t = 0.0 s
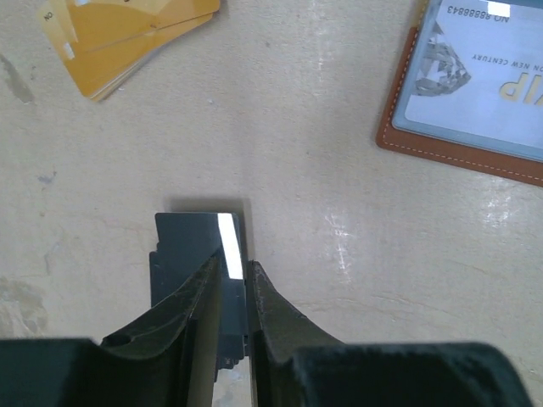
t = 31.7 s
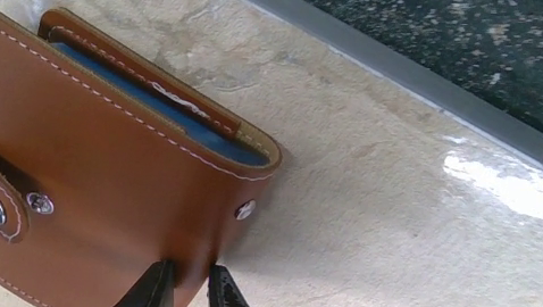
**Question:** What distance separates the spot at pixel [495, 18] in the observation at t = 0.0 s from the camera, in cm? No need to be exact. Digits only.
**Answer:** 16

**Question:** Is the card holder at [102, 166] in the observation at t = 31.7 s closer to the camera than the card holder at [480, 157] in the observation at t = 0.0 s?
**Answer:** Yep.

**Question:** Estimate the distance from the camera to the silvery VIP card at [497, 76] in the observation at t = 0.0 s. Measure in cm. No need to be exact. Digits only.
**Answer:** 17

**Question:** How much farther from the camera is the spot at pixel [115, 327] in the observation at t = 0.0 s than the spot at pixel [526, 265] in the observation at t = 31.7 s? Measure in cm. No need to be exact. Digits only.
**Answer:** 16

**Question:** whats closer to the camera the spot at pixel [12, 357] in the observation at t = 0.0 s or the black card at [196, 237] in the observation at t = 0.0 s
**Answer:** spot at pixel [12, 357] in the observation at t = 0.0 s

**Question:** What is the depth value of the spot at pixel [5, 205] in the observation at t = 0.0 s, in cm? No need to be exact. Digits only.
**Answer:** 26

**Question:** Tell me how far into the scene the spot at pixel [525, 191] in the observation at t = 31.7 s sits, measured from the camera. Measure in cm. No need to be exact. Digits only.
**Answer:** 11

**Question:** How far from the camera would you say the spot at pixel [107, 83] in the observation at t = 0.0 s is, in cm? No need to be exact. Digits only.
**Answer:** 21

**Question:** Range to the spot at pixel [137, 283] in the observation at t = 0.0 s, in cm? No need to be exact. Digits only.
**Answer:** 26

